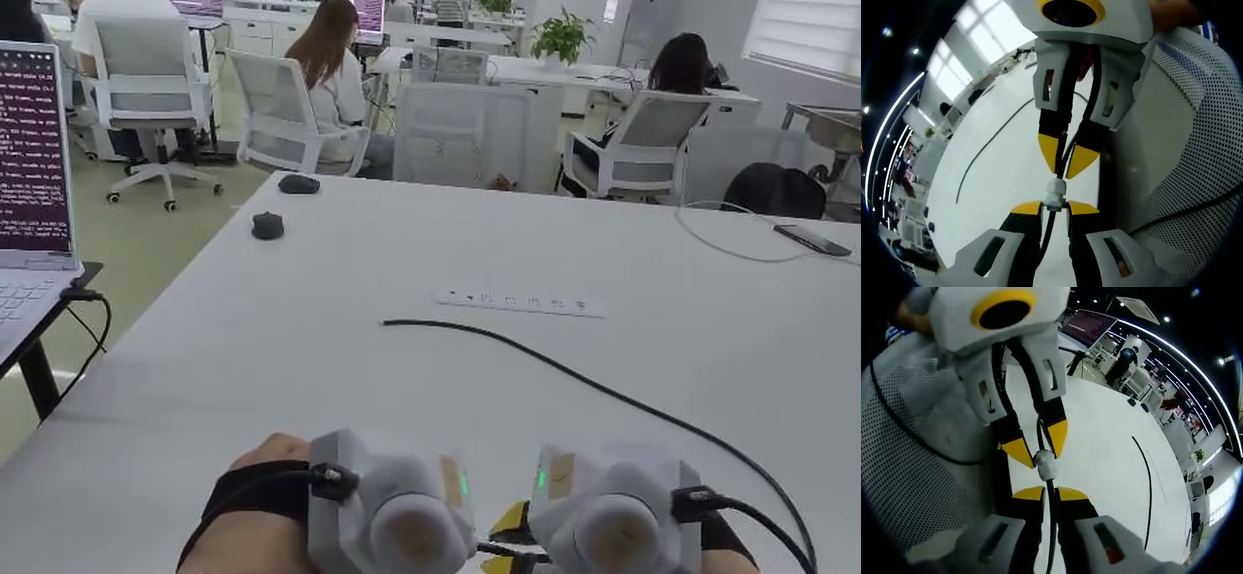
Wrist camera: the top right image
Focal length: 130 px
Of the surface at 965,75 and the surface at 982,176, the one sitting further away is the surface at 965,75.
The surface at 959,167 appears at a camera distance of 475 mm.
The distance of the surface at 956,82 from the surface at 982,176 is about 3441 mm.
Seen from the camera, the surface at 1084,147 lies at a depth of 98 mm.
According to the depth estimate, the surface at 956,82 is 2246 mm from the camera.
